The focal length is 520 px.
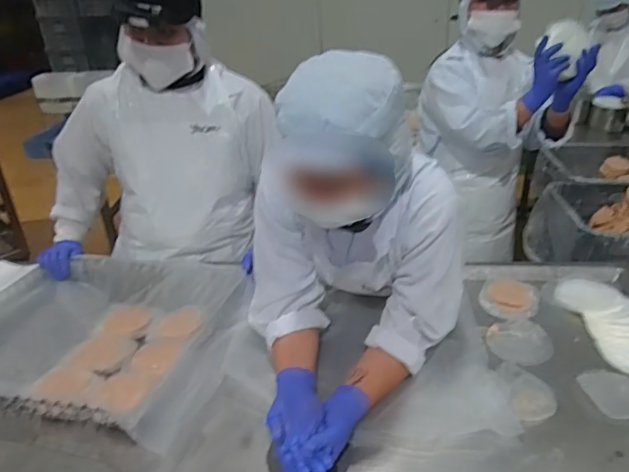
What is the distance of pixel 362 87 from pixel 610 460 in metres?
0.65

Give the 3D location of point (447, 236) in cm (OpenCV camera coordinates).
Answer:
(22.3, 0.1, 85.5)

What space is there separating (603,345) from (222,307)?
0.76 meters

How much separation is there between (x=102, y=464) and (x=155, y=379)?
15.0 centimetres

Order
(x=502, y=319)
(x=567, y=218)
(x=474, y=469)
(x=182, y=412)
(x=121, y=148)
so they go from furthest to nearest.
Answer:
(x=567, y=218)
(x=121, y=148)
(x=502, y=319)
(x=182, y=412)
(x=474, y=469)

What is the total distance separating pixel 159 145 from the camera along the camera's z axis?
49.34 inches

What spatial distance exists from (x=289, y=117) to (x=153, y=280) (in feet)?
2.01

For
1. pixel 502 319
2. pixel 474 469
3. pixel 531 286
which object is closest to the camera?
pixel 474 469

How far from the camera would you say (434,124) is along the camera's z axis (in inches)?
60.69

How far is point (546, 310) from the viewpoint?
1.07 meters

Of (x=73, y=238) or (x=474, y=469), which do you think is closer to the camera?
(x=474, y=469)

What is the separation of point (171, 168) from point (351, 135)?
2.289 feet

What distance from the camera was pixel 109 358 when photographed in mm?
967

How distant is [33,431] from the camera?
0.86 m

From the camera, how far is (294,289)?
0.99 metres

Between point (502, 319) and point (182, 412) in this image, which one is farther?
point (502, 319)

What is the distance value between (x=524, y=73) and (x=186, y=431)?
1381 mm

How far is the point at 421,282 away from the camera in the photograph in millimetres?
890

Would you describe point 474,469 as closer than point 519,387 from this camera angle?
Yes

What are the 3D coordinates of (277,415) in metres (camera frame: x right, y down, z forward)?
(-0.054, 0.266, 0.776)

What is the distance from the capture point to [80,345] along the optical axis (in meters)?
1.02

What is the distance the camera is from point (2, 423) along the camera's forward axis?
0.85 metres

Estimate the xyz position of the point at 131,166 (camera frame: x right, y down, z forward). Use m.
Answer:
(-0.438, -0.167, 1.277)
